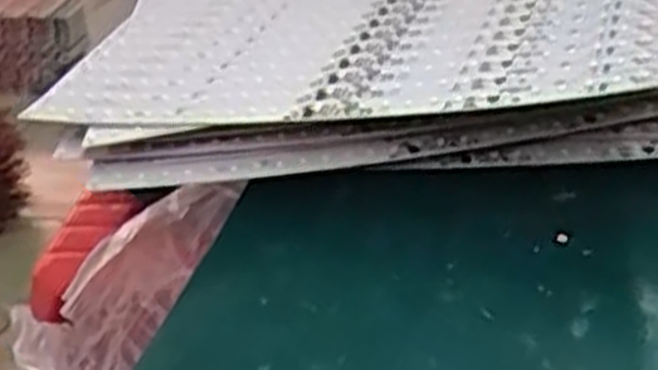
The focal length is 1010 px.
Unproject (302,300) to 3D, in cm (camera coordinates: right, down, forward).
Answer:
(-1.0, 4.2, 36.6)

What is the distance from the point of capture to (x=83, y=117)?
0.46m

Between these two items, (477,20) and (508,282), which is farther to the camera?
(477,20)

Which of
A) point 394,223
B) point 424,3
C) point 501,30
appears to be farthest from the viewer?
point 424,3

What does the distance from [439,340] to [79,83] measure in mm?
237

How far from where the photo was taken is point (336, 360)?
1.077ft

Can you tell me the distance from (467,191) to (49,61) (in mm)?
2589

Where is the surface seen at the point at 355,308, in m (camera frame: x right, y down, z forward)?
(0.009, 0.044, 0.357)

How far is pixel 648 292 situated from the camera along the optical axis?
34.7 centimetres

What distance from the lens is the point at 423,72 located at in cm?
43.0

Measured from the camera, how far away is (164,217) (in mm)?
670

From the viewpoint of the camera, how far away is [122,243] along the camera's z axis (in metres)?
0.67

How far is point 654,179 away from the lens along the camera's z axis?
421mm

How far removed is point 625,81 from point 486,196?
8.0cm

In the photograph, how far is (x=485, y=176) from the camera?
43.7 cm

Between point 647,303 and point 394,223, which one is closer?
point 647,303

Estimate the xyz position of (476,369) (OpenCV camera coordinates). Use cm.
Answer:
(4.7, 5.8, 32.1)

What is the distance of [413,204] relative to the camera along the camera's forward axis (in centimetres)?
42.0

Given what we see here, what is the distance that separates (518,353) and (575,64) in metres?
0.13

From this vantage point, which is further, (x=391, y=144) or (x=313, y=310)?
(x=391, y=144)

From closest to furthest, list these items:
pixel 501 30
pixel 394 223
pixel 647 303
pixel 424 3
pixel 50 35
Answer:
pixel 647 303 → pixel 394 223 → pixel 501 30 → pixel 424 3 → pixel 50 35

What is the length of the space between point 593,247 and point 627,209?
0.04 metres
